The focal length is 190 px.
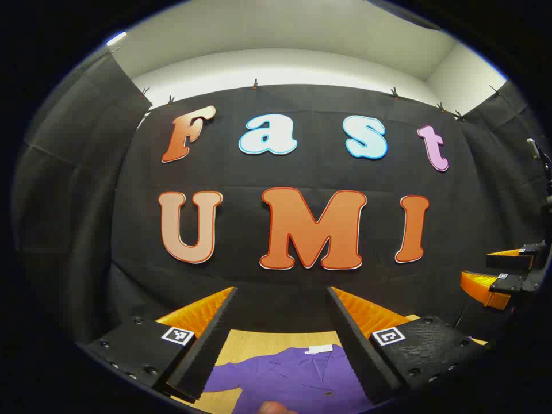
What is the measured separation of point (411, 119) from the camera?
0.682m

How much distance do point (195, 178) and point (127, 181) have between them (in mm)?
472

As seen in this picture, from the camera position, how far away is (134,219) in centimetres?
72.7

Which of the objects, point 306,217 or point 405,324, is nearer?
point 405,324

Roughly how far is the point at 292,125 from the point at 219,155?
34.5cm

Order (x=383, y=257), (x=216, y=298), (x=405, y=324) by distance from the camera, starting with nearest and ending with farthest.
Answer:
(x=405, y=324), (x=216, y=298), (x=383, y=257)

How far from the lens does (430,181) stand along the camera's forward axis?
2.074ft

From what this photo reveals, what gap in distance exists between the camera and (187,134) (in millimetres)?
796

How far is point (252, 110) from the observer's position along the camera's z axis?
0.765 meters

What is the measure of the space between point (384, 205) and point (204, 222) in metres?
0.724

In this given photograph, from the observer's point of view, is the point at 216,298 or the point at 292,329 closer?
the point at 216,298

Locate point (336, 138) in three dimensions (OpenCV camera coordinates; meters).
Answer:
(0.246, -0.325, 0.685)

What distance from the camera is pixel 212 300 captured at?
12.1 centimetres

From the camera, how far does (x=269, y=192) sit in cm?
67.5

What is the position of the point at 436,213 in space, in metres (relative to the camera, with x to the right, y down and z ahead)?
(0.739, 0.028, 0.612)

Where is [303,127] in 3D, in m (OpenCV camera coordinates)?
(0.115, -0.385, 0.709)

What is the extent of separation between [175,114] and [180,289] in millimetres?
1063

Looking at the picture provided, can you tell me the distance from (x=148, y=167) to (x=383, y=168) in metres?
1.118

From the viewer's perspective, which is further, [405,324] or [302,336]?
[302,336]

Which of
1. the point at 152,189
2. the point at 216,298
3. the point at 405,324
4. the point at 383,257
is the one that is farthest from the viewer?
the point at 152,189

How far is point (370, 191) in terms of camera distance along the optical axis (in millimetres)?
651

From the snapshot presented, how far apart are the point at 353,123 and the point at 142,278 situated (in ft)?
4.322

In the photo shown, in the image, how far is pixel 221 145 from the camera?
0.746 meters
